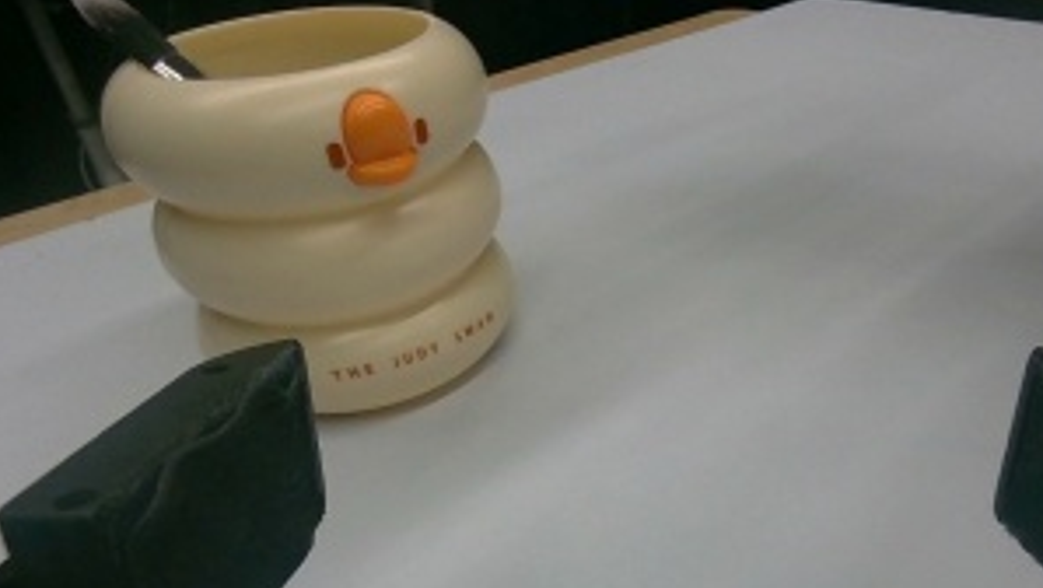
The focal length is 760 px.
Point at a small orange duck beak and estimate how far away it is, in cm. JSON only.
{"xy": [376, 152], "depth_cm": 18.5}
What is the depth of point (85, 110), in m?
1.399
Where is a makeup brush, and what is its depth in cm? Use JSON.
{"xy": [145, 50], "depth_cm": 19.7}
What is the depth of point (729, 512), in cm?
19.8
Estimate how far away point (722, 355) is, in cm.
25.4
